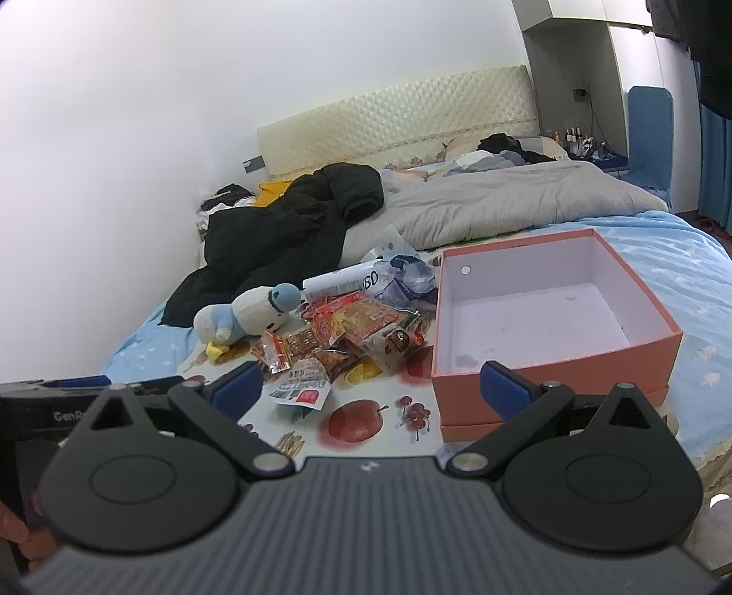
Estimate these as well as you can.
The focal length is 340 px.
**Which is nearer to us in this shot, pixel (x=228, y=70) or pixel (x=436, y=24)?
1) pixel (x=436, y=24)
2) pixel (x=228, y=70)**
1

**Find which of pixel (x=123, y=206) and pixel (x=190, y=79) lies farther from the camera.
1) pixel (x=190, y=79)
2) pixel (x=123, y=206)**
1

**Is pixel (x=111, y=122) more distant from the camera than 0.95 m?
1) No
2) Yes**
2

**How far off is pixel (x=140, y=56) from whoever took this picture?
1) 2.08 m
2) 1.39 m**
2

**camera to pixel (x=390, y=15) distance pls
1) 1.64 m
2) 0.29 m
3) 0.92 m
4) 0.51 m**
1

**In three-dimensional space, how far apart are pixel (x=190, y=79) and pixel (x=140, y=56)?
1) 1.08 m
2) 0.55 m**
2

